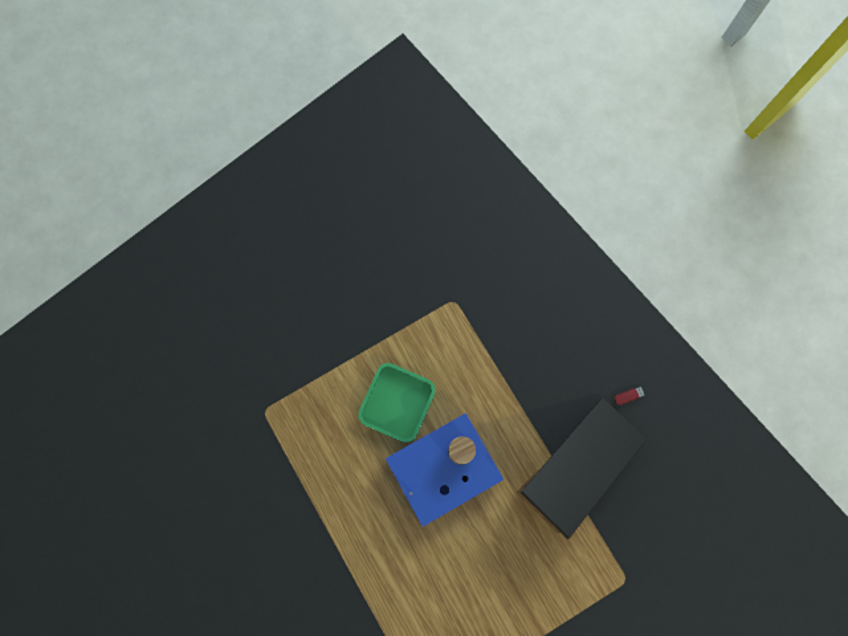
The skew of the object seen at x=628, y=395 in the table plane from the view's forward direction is 70 deg.
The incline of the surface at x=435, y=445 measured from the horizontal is 0 deg.
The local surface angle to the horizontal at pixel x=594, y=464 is 24 deg.
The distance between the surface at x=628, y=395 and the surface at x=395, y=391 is 36 centimetres.
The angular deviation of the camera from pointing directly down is 12 deg.
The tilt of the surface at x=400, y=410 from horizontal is 0 deg.
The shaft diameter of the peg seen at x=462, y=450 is 4 centimetres.
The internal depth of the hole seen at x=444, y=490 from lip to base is 2 centimetres.
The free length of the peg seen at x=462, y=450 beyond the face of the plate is 4 centimetres.
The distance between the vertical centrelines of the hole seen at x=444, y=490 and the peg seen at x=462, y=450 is 6 centimetres.
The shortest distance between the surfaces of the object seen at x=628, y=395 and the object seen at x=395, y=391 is 28 centimetres.
